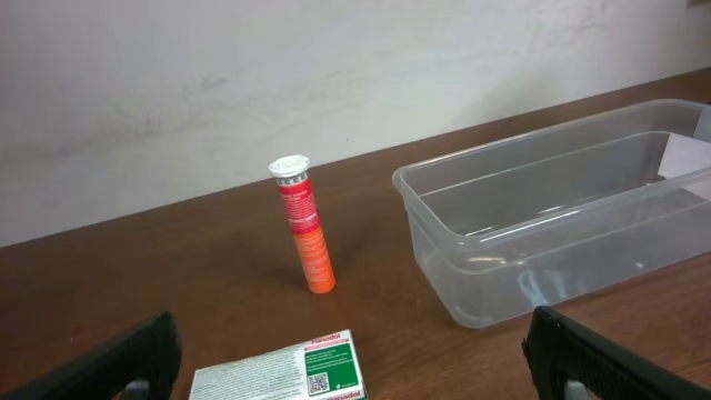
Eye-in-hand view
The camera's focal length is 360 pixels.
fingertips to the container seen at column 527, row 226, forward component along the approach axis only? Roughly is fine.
around 13 centimeters
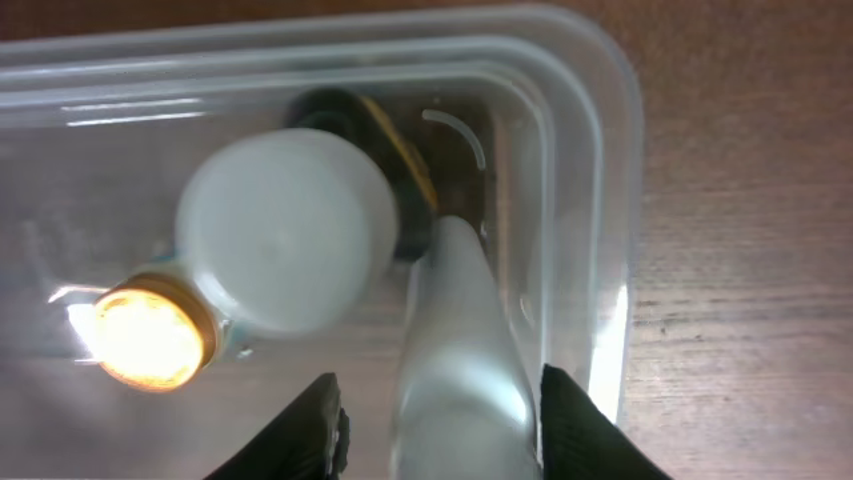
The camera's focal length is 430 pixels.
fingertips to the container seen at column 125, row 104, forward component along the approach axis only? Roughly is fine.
around 11 centimeters
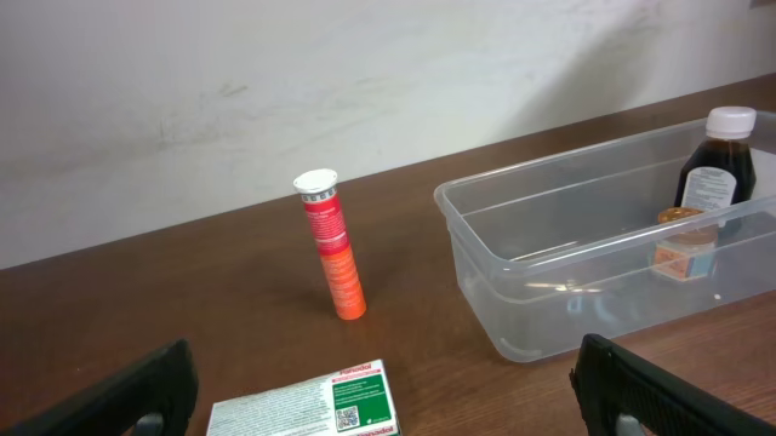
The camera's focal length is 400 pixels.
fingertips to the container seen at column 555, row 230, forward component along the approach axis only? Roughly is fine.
around 27 centimeters
